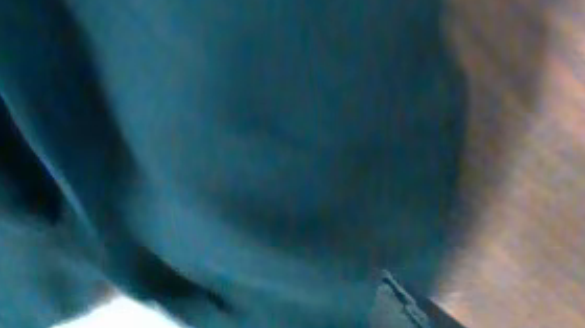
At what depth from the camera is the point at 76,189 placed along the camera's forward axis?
0.252 m

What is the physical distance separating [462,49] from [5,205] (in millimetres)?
182

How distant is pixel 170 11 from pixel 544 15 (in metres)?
0.134

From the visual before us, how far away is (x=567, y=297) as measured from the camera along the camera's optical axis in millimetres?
244

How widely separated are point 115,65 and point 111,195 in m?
0.050

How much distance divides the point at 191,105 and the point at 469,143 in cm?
9.9

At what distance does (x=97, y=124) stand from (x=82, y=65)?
24mm

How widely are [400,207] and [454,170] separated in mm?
23

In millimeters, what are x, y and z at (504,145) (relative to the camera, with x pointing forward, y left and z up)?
(251, -71, 7)

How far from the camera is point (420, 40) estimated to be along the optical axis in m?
0.255

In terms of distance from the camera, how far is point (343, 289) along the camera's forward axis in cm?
24.5

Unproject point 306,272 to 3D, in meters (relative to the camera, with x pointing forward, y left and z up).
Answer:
(0.245, -0.003, -0.037)

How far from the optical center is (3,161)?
0.848 feet

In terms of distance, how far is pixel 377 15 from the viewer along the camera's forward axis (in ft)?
0.835

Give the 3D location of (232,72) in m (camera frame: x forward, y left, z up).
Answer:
(0.251, 0.022, 0.034)

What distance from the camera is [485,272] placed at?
9.68 inches

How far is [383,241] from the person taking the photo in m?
0.248

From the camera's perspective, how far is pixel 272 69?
25.2 centimetres
